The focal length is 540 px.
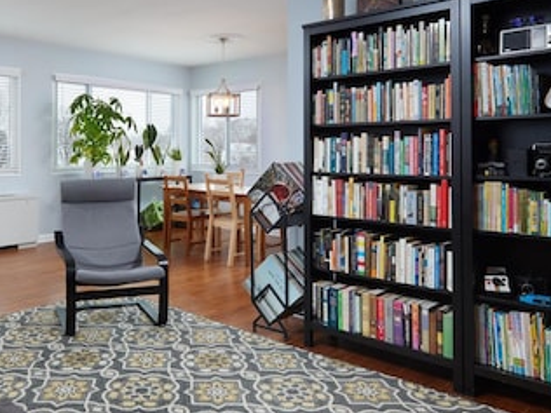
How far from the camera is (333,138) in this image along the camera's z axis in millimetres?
3426

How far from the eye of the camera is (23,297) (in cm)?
404

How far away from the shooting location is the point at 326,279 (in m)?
3.60

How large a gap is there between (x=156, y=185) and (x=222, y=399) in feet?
17.2

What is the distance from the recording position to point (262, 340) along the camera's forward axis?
11.4ft

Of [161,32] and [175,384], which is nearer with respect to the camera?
[175,384]

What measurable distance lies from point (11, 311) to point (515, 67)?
136 inches

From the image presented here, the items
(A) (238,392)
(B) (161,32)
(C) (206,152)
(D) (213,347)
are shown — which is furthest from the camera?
(C) (206,152)

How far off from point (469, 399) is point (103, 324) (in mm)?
2135

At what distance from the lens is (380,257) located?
327 cm

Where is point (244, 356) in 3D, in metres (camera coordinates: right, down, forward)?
(-0.19, 0.84, 3.20)

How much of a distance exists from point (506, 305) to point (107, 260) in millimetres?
2527

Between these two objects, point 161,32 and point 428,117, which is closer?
point 428,117

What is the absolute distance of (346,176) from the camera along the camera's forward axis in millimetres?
3405

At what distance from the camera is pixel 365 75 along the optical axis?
10.9 ft

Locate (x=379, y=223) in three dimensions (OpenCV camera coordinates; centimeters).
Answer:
(57, 9, 334)

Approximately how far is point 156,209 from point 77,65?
2148 mm

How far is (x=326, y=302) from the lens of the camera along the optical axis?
136 inches

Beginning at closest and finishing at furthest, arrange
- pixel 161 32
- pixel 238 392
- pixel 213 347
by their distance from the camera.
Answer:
pixel 238 392 < pixel 213 347 < pixel 161 32

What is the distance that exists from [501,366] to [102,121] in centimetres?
488

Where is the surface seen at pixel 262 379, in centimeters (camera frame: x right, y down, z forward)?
(-9, 88, 292)

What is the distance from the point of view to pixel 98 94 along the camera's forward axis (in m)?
6.77
